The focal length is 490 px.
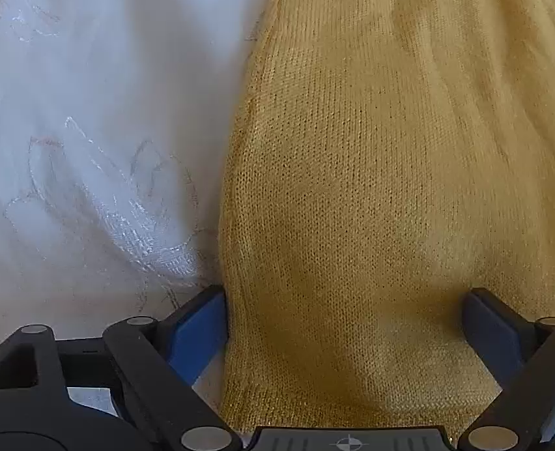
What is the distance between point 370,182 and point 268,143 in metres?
0.031

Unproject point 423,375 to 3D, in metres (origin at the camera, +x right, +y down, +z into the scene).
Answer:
(0.041, 0.044, 0.131)

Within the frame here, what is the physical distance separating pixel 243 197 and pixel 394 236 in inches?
1.73

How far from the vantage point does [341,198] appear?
0.439ft

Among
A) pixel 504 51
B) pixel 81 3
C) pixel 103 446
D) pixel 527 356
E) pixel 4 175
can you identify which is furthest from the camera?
pixel 504 51

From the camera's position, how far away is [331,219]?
0.434 ft

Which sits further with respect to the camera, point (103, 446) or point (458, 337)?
point (458, 337)

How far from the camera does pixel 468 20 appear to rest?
0.173m

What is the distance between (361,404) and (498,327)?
0.045 meters

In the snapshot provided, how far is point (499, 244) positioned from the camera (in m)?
0.143

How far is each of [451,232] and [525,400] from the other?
0.257ft

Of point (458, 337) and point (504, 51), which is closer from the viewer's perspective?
point (458, 337)

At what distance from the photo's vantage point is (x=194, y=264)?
133 millimetres

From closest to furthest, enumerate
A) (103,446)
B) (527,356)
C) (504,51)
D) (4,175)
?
(103,446)
(527,356)
(4,175)
(504,51)

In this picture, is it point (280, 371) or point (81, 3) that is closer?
point (280, 371)

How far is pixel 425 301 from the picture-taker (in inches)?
5.27

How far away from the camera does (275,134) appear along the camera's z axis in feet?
0.439

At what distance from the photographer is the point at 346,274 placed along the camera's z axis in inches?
5.13

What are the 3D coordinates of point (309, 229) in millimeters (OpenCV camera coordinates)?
(9, 1, 131)

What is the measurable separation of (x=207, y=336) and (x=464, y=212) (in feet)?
0.282

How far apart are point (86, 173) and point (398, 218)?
0.301ft

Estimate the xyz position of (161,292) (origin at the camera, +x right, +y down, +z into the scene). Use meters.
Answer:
(-0.032, 0.019, 0.131)

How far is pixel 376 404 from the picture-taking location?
0.423 ft
